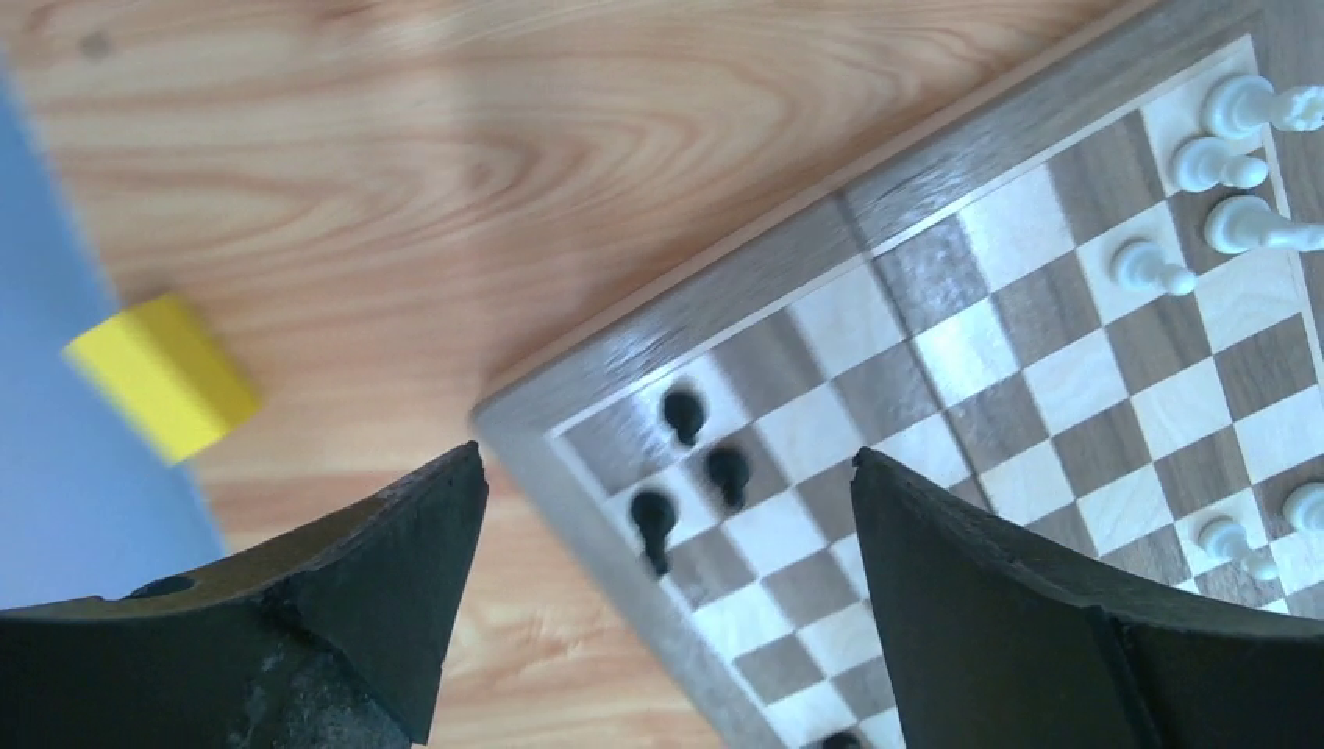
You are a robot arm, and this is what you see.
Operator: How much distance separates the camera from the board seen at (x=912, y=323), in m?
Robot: It's about 0.221 m away.
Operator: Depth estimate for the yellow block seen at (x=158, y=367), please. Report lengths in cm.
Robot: About 22.1 cm from the camera.
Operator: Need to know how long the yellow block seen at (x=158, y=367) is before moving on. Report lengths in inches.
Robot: It measures roughly 2.0 in.
